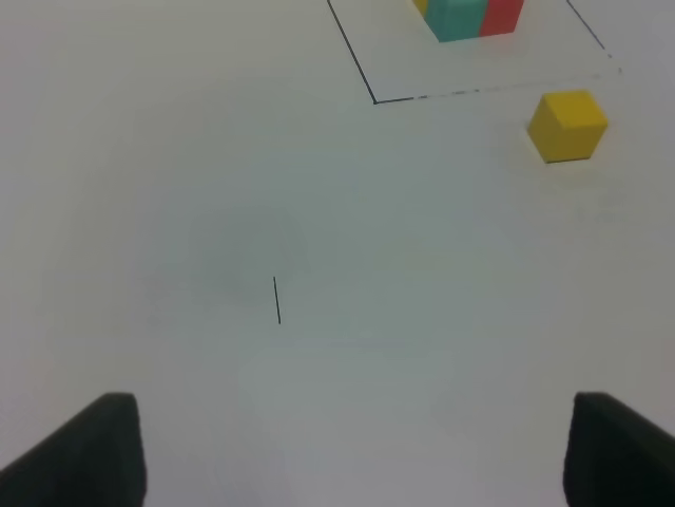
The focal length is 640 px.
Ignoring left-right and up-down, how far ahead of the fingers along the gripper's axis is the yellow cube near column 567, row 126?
The yellow cube near column 567, row 126 is 37.8 cm ahead.
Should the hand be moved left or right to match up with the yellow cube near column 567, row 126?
Right!
